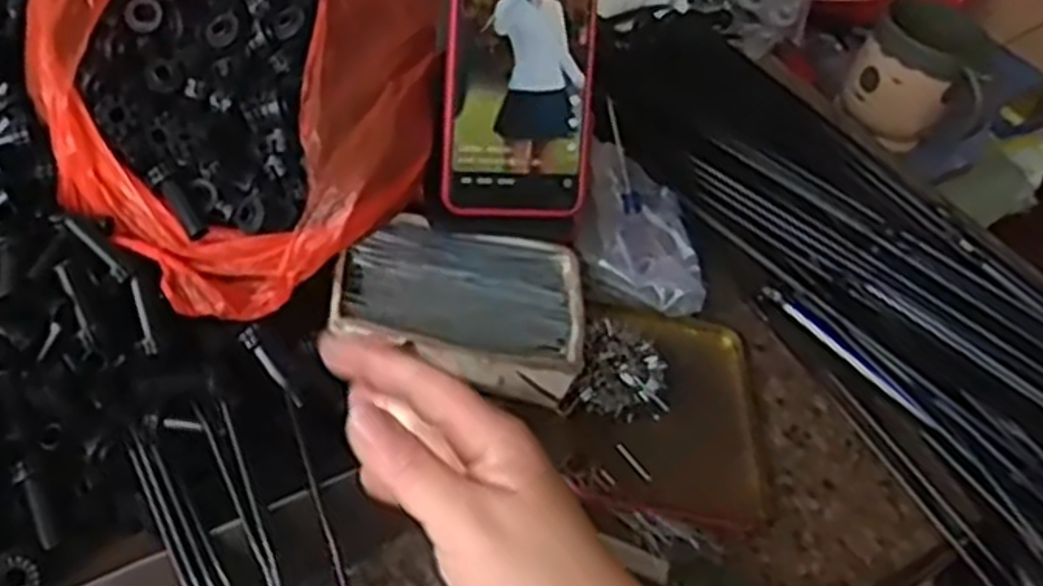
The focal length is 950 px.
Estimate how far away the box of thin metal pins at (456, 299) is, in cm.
49.7
